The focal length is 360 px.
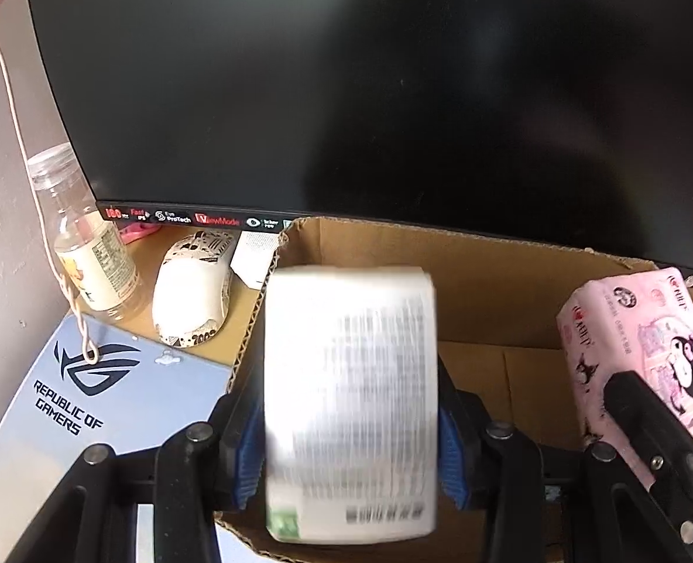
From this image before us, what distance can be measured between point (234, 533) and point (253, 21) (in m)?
0.18

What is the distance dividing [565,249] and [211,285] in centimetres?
24.1

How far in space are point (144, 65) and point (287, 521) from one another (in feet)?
0.63

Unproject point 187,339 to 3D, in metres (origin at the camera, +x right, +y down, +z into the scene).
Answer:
(-0.118, 0.043, 0.247)

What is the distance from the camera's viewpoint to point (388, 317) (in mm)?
98

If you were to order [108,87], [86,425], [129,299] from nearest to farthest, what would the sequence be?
[108,87] → [86,425] → [129,299]

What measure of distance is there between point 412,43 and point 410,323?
106 mm

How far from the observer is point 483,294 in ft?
0.68

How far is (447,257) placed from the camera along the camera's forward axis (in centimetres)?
18.9

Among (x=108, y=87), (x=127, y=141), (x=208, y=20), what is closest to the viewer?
(x=208, y=20)

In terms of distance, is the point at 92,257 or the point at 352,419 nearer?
the point at 352,419

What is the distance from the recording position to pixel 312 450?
82 millimetres

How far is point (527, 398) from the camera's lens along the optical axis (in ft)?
0.73

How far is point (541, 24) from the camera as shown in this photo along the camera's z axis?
0.10 metres

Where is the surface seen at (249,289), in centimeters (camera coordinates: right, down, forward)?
(-8.1, 0.7, 29.5)

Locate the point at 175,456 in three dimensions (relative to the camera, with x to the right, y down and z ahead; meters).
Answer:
(-0.037, 0.038, 0.066)

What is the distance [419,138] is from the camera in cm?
15.1

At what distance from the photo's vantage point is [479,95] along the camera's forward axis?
129mm

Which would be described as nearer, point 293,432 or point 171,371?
point 293,432

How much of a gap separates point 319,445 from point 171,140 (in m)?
0.17

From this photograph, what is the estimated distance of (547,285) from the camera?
195mm

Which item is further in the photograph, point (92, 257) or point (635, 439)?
point (92, 257)
